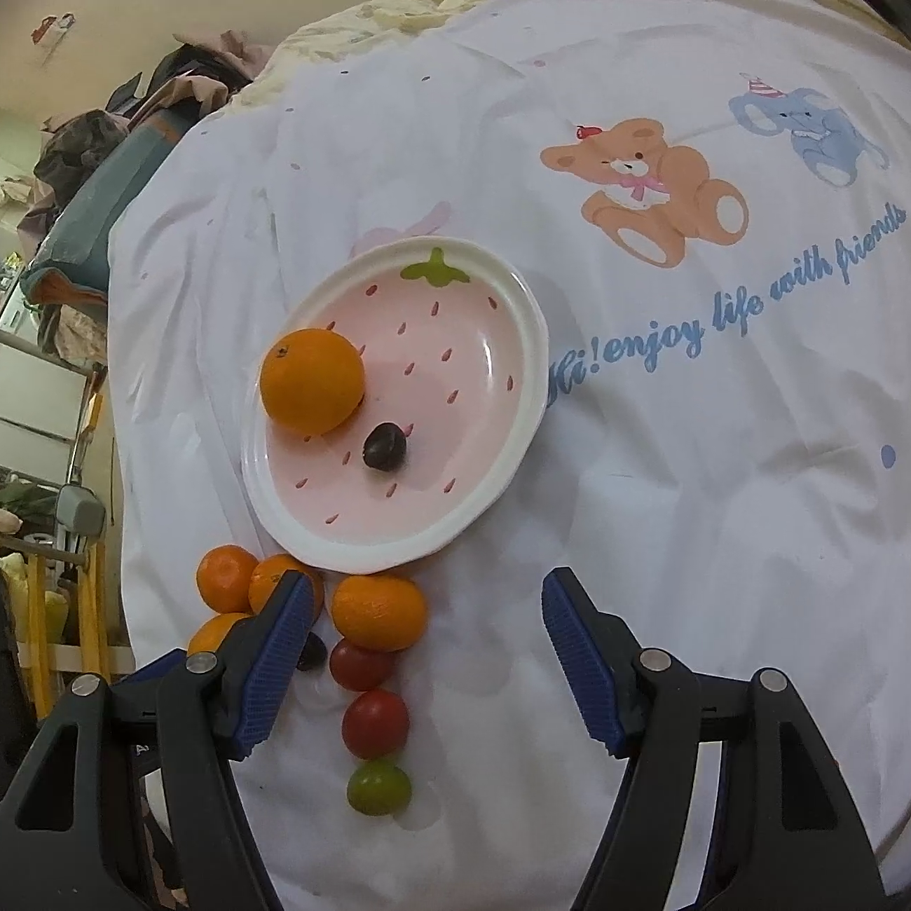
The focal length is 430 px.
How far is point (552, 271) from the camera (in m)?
0.205
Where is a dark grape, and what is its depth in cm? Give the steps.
Position in the image: (384, 447)
Opposite edges: (379, 471), (393, 423)
Size in pixels = sqrt((393 - 379)^2 + (471 - 423)^2) = 50 px
Actual size ≈ 2.6 cm
Distance = focal length * actual size / size in pixels = 430 * 2.6 / 50 = 22.4 cm
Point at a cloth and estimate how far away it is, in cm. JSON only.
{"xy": [726, 421], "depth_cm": 15.5}
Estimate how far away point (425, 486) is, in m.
0.222
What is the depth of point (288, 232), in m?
0.303
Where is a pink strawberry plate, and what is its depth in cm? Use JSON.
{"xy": [516, 309], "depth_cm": 20.3}
